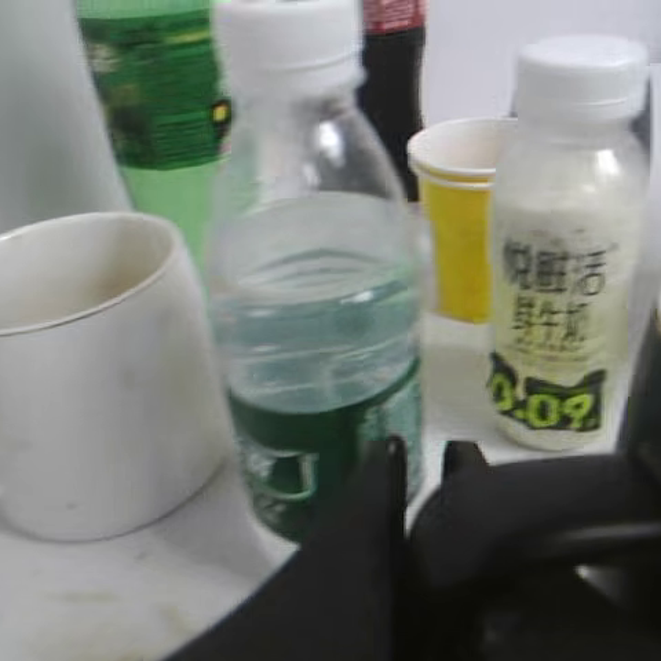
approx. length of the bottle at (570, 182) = 6 inches.
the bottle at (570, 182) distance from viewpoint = 8 inches.
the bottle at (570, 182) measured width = 2 inches.
